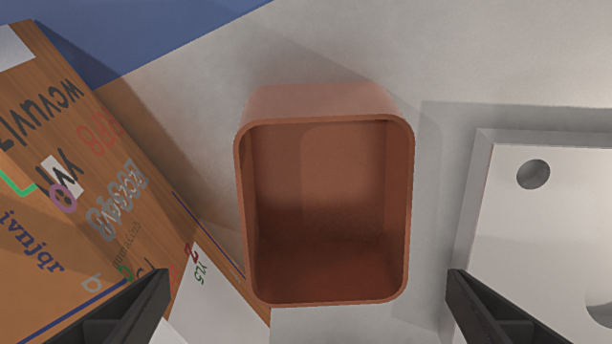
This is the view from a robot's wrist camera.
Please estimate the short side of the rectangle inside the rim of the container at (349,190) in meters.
0.049
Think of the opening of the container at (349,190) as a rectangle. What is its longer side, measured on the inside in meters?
0.062
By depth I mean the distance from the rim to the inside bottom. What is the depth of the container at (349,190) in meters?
0.037
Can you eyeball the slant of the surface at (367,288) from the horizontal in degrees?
90
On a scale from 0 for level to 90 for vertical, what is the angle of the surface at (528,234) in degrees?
0
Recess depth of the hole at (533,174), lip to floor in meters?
0.007
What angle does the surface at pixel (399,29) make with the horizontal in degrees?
0
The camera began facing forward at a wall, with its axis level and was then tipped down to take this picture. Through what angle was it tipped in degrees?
66
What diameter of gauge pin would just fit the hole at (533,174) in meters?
0.012
